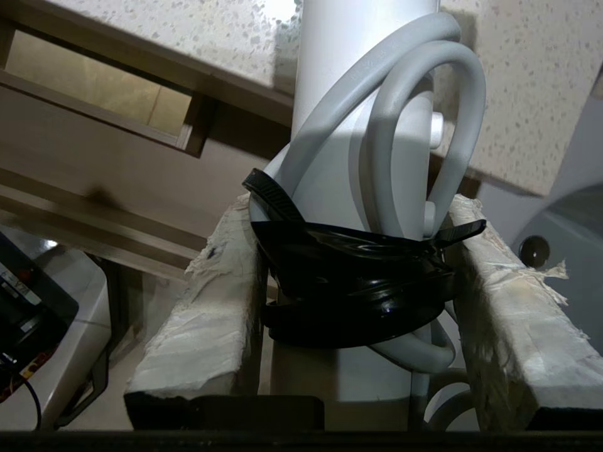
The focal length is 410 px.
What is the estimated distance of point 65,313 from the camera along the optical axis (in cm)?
87.3

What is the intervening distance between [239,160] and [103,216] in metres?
0.295

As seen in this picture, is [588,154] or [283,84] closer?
[283,84]

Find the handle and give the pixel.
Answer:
(347, 56)

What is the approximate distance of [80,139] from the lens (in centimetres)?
81.4

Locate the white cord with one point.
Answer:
(385,117)

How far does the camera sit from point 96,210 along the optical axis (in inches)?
32.61

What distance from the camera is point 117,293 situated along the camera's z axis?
941 millimetres

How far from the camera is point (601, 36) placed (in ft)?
0.894

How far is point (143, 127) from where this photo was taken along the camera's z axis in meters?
0.821

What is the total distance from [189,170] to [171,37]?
0.589 m

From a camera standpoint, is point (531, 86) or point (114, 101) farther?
point (114, 101)

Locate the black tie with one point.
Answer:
[353,269]

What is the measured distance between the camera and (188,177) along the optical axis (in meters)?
0.834

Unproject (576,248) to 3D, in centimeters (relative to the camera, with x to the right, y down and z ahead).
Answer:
(63.7, 5.2, 89.5)

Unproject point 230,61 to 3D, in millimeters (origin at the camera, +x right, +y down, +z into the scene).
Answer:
(-46, -107, 264)

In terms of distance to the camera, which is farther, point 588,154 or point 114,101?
point 114,101

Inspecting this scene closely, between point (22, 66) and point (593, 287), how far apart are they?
1.316m

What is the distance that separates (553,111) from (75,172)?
83.3 cm

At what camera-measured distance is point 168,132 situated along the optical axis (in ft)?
2.761
